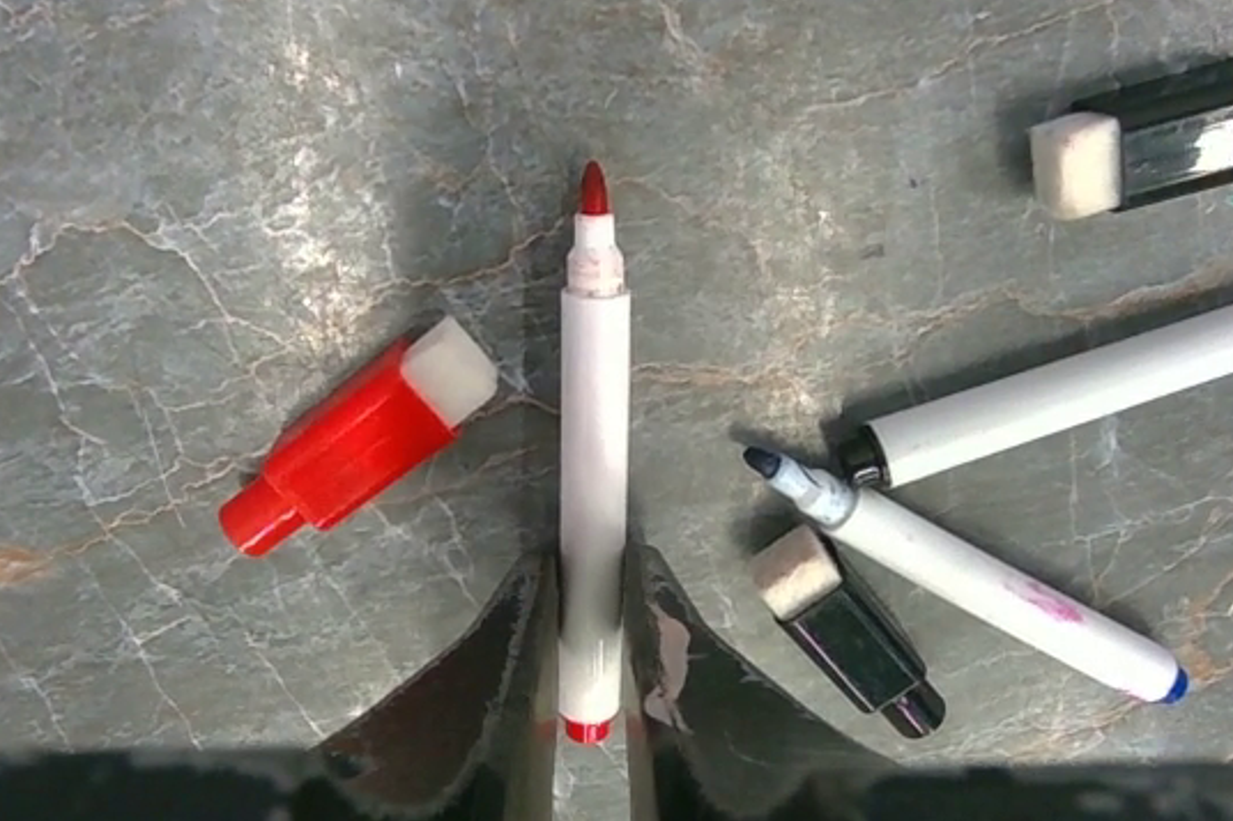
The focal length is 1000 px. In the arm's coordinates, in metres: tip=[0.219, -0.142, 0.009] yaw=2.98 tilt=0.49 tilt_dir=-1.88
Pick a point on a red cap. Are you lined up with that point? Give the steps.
Red cap: pixel (590, 732)
Spot straight below the gripper: (589, 571)
Gap right in the picture: about -0.001 m
Gap up in the picture: about -0.026 m
Picture right, in the arm's axes = (cos(yaw), sin(yaw)) = (cos(2.98), sin(2.98)) = (-0.987, 0.161)
Picture up, in the arm's axes = (-sin(yaw), cos(yaw)) = (-0.161, -0.987)
Move = gap right * picture right + gap up * picture up = -0.001 * (-0.987, 0.161) + (-0.026) * (-0.161, -0.987) = (0.005, 0.026) m
Target = tip + move = (0.219, -0.142) + (0.005, 0.026) = (0.224, -0.116) m
Distance to move = sqrt(0.005^2 + 0.026^2) = 0.026 m
Lined up (within 0.02 m)? 0.026 >= 0.02, so no
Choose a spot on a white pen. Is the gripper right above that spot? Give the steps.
White pen: pixel (861, 518)
Spot straight below the gripper: (589, 571)
Gap right in the picture: about 0.039 m
Gap up in the picture: about 0.010 m
Picture right, in the arm's axes = (cos(yaw), sin(yaw)) = (cos(2.98), sin(2.98)) = (-0.987, 0.161)
Picture up, in the arm's axes = (-sin(yaw), cos(yaw)) = (-0.161, -0.987)
Move = gap right * picture right + gap up * picture up = 0.039 * (-0.987, 0.161) + 0.010 * (-0.161, -0.987) = (-0.040, -0.004) m
Target = tip + move = (0.219, -0.142) + (-0.040, -0.004) = (0.179, -0.146) m
Distance to move = sqrt((-0.040)^2 + (-0.004)^2) = 0.040 m
Lined up (within 0.02 m)? 0.040 >= 0.02, so no
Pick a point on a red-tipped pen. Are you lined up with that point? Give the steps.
Red-tipped pen: pixel (596, 203)
Spot straight below the gripper: (589, 571)
Gap right in the picture: about 0.001 m
Gap up in the picture: about 0.055 m
Picture right, in the arm's axes = (cos(yaw), sin(yaw)) = (cos(2.98), sin(2.98)) = (-0.987, 0.161)
Picture up, in the arm's axes = (-sin(yaw), cos(yaw)) = (-0.161, -0.987)
Move = gap right * picture right + gap up * picture up = 0.001 * (-0.987, 0.161) + 0.055 * (-0.161, -0.987) = (-0.010, -0.054) m
Target = tip + move = (0.219, -0.142) + (-0.010, -0.054) = (0.209, -0.196) m
Distance to move = sqrt((-0.010)^2 + (-0.054)^2) = 0.055 m
Lined up (within 0.02 m)? 0.055 >= 0.02, so no
